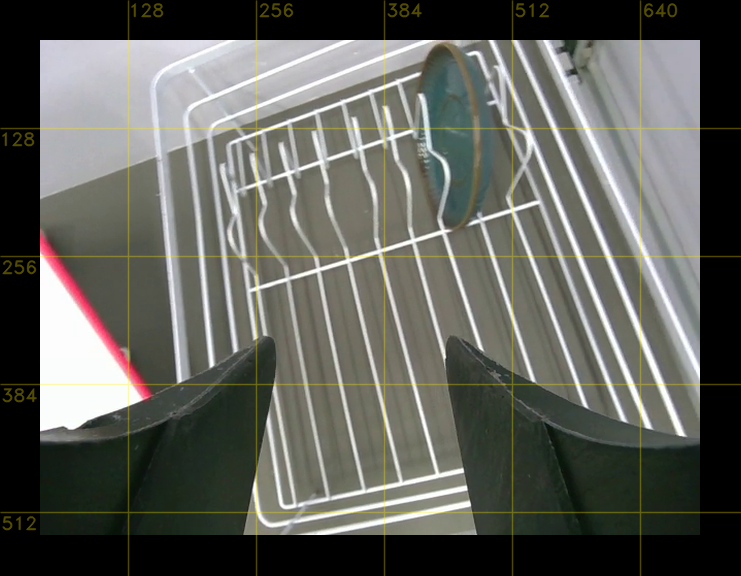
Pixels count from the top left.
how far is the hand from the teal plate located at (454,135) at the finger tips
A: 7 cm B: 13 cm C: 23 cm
C
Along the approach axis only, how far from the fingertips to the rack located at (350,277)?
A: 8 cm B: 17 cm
B
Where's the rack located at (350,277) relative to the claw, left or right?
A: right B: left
B
